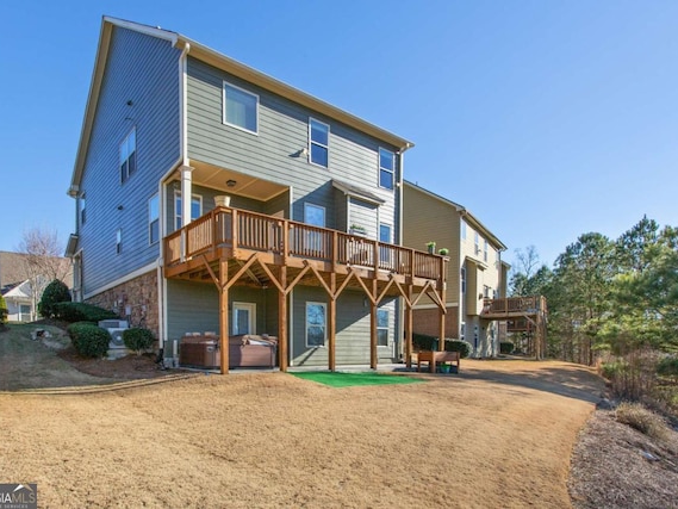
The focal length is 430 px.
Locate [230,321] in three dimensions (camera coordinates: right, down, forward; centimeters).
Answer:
(-332, 205, 1319)

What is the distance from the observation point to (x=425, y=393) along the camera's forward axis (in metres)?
9.03

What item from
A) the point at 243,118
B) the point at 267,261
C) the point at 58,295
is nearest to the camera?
the point at 267,261

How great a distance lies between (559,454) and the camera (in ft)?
20.5

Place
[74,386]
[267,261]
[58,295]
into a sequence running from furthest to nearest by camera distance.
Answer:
[58,295]
[267,261]
[74,386]

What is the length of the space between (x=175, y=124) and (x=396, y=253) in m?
7.63

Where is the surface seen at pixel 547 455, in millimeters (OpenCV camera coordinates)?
(2963, 2860, 6077)

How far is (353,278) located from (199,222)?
4.99m

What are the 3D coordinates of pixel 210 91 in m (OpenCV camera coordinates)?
(-3.56, -4.52, 11.90)

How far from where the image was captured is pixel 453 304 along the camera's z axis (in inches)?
964

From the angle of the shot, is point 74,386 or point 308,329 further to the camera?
point 308,329

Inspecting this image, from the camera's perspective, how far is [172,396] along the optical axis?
7.42 metres

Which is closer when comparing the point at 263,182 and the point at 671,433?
the point at 671,433

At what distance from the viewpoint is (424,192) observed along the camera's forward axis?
25.6m

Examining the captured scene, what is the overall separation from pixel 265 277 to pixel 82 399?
6513 millimetres

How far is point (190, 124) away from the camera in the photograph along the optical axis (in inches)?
451

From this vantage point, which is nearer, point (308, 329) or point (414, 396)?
point (414, 396)

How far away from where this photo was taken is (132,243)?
14213 millimetres

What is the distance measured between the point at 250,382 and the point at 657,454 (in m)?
7.70

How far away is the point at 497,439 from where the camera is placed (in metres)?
6.39

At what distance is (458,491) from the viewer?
14.9 feet

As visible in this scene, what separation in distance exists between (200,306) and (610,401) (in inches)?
469

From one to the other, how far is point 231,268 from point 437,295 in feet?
24.5
